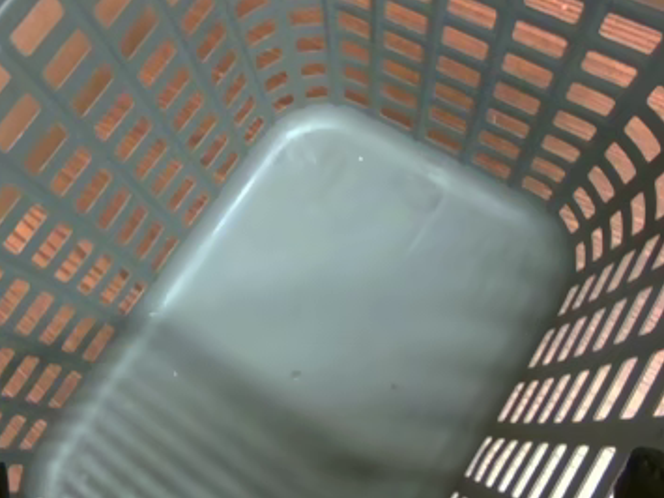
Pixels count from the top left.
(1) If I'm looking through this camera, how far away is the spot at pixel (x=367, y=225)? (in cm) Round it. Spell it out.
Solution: thirty-seven centimetres
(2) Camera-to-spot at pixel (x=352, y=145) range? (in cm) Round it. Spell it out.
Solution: thirty-eight centimetres
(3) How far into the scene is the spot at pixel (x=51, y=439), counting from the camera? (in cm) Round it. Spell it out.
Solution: thirty-three centimetres
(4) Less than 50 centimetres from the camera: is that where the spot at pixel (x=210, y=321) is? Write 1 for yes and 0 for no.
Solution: 1
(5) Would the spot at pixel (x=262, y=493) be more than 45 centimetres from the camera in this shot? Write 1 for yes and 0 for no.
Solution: 0
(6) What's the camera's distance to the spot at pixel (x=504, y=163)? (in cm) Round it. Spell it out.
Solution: thirty-five centimetres
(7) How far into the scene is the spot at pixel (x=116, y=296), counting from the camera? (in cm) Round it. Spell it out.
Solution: thirty-three centimetres
